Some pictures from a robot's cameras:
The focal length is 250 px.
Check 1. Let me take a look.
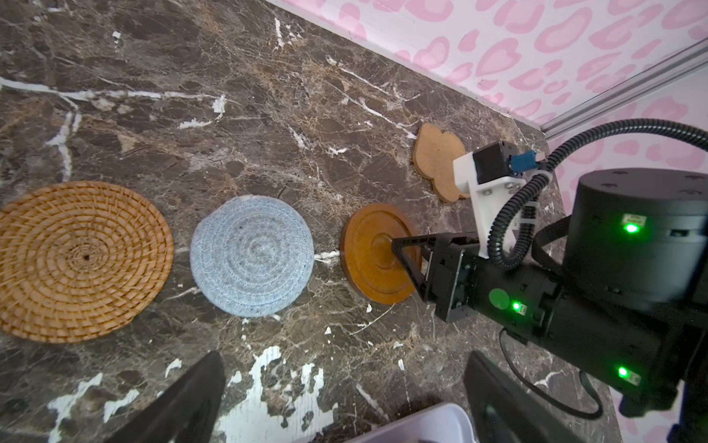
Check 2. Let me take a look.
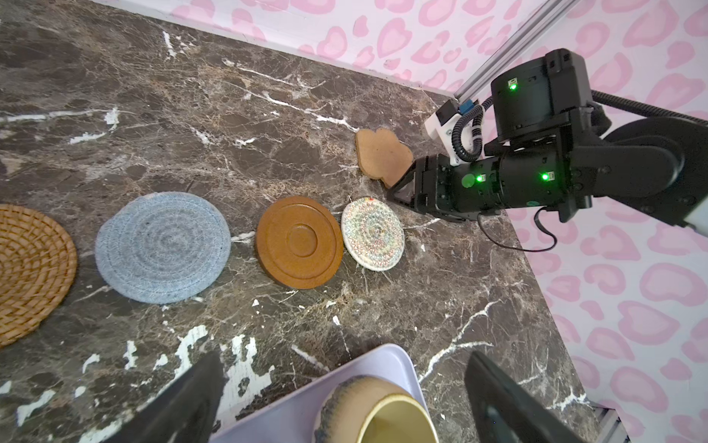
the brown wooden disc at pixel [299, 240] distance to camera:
12.1 inches.
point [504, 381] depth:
3.0 inches.
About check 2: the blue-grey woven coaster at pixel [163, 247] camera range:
9.2 inches.
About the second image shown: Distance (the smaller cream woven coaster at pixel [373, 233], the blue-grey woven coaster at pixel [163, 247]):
9.8 inches.
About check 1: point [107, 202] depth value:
7.3 inches.
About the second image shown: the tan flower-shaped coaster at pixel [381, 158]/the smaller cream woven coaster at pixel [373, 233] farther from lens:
The tan flower-shaped coaster.
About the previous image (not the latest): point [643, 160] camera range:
21.0 inches.
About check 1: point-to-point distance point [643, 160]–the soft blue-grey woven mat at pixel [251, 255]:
29.5 inches.
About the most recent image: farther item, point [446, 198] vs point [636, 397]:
Point [636, 397].
